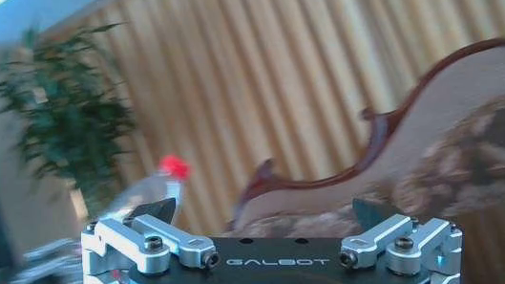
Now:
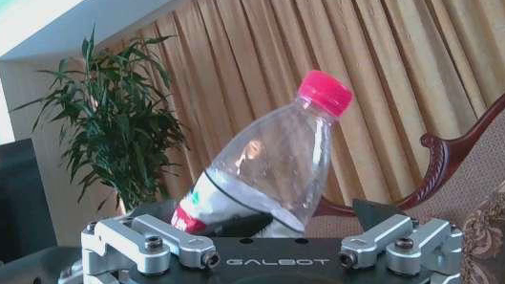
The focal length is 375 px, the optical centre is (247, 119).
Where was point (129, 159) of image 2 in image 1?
[81, 149]
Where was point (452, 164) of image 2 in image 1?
[389, 135]
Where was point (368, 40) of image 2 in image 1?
[310, 23]
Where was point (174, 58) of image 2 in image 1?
[122, 46]
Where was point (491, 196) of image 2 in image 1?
[419, 161]
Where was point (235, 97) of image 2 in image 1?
[186, 82]
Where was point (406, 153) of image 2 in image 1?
[349, 128]
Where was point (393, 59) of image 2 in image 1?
[334, 41]
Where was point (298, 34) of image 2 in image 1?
[245, 19]
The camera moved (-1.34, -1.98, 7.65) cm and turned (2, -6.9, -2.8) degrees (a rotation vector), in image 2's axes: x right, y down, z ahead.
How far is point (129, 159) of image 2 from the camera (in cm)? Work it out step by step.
Match in image 1: (81, 149)
Lens distortion: small
Without the rotation = (81, 149) rotated by (-2, 6.9, 2.8) degrees = (131, 154)
Parallax in y = 154 − 159 = -5 px, too small to triangulate
Depth by eye ≈ 206.9 cm
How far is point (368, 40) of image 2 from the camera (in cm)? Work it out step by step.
Match in image 1: (310, 23)
Lens distortion: small
Without the rotation = (310, 23) rotated by (-2, 6.9, 2.8) degrees = (361, 39)
Parallax in x = 361 − 368 = -7 px, too small to triangulate
Depth by eye ≈ 224.0 cm
